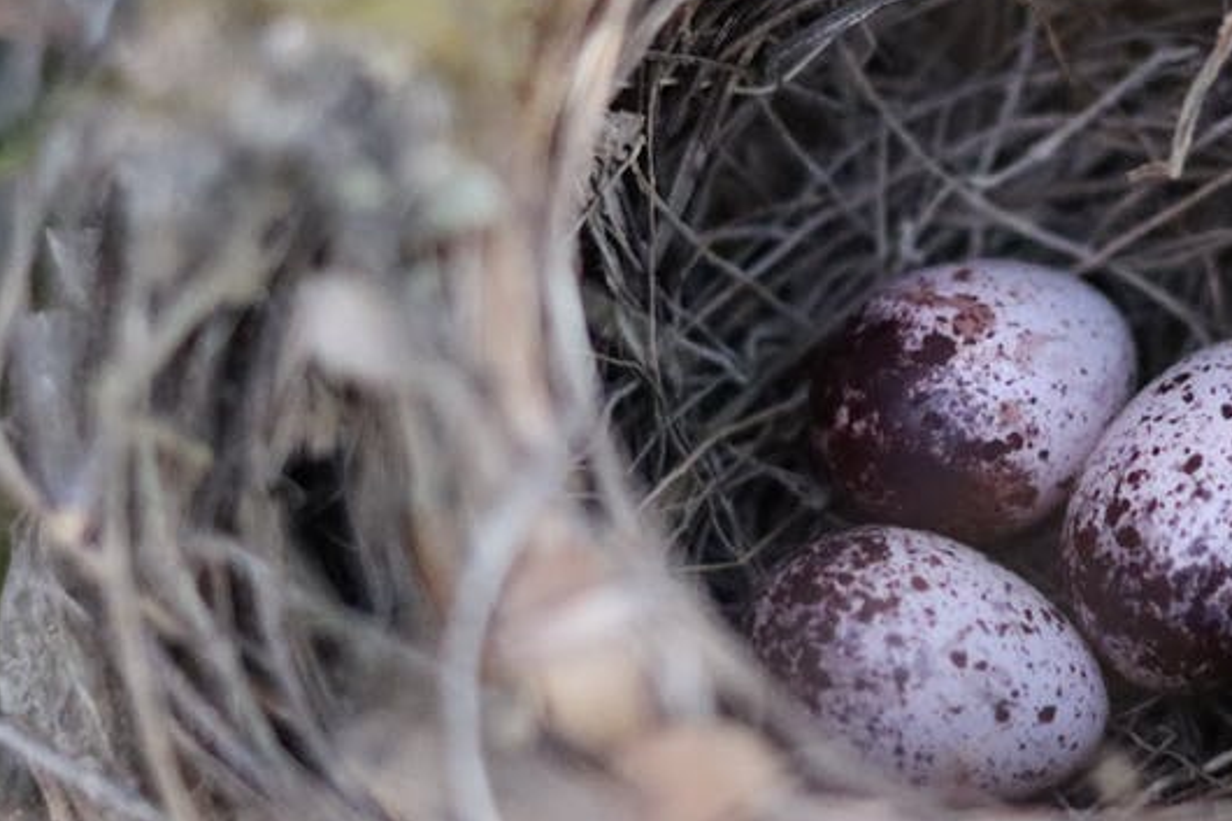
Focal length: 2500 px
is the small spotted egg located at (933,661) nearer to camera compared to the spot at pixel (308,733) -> no
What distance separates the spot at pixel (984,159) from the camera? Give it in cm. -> 14.8 centimeters
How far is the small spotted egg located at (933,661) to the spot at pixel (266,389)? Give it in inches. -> 1.6 inches
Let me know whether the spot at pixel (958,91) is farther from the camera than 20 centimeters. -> no
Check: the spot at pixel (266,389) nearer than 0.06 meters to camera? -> no
